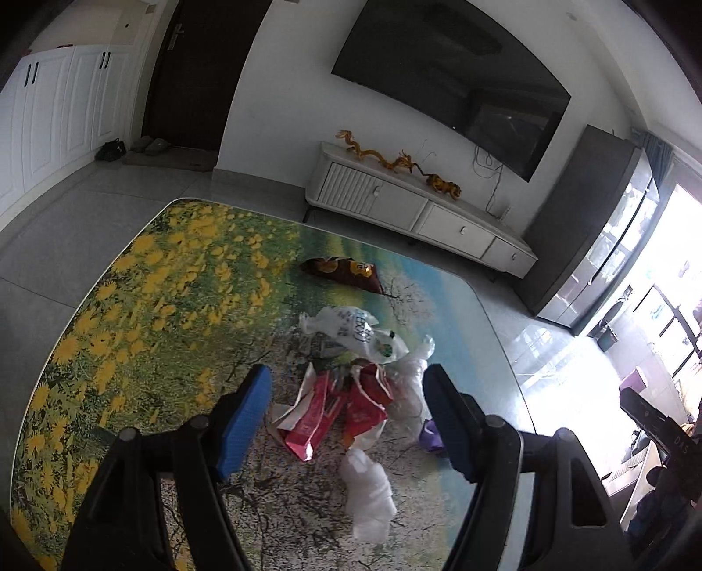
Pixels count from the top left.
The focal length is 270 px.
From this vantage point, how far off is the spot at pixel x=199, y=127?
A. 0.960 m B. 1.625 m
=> B.
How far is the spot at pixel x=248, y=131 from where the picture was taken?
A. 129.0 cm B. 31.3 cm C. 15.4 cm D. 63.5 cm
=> A.
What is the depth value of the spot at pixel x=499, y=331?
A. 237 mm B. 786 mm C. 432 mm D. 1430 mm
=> D.
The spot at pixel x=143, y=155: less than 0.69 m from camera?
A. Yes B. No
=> B.
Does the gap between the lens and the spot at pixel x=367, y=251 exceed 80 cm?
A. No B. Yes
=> A.
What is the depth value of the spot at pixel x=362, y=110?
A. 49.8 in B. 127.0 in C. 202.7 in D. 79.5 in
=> A.
